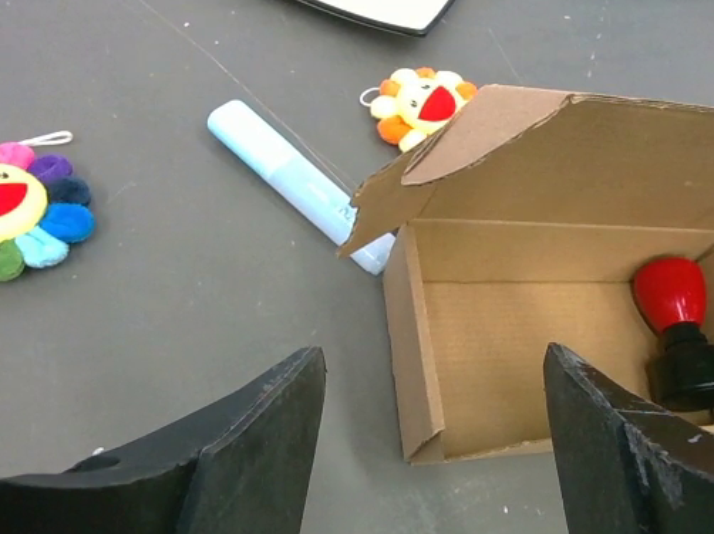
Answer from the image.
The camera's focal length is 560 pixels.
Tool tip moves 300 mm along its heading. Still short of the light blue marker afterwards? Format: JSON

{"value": false}

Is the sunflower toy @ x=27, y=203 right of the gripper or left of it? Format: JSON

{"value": "left"}

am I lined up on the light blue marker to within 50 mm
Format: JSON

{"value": false}

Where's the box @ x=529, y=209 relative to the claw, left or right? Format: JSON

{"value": "right"}

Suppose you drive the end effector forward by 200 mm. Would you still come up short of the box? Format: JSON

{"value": false}

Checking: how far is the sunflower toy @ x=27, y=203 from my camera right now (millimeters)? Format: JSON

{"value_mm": 231}

